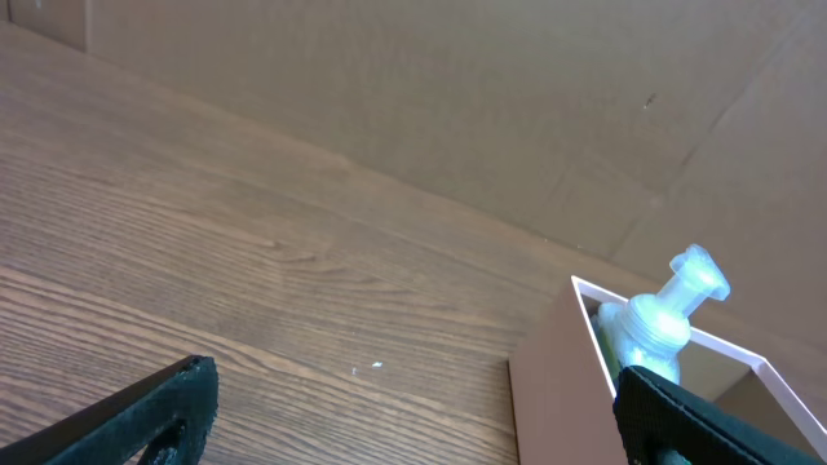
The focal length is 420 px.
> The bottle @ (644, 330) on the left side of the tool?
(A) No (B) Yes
A
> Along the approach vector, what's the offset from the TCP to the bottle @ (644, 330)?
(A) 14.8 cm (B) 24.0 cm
A
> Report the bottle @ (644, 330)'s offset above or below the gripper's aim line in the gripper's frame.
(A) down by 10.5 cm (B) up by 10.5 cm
A
